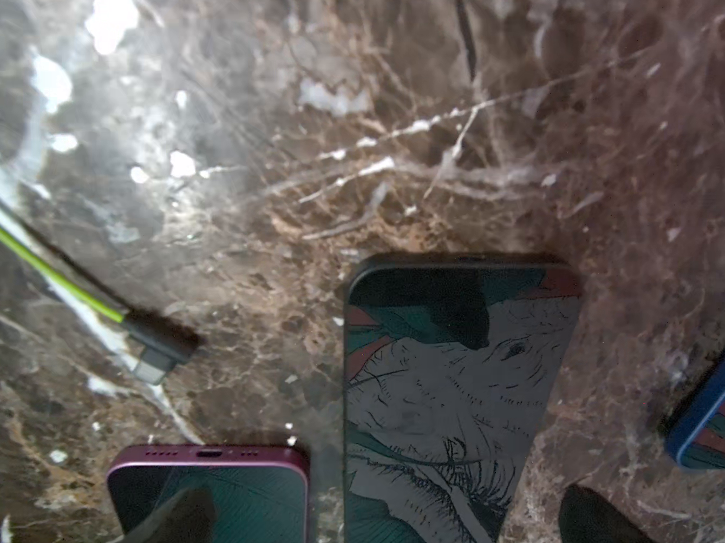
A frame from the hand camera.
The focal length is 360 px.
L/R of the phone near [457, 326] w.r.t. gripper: right
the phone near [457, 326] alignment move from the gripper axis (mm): right: 22; up: 32
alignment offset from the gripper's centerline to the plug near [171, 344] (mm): left: 61; up: 31
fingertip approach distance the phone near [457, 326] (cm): 3.3
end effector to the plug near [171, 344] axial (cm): 2.5
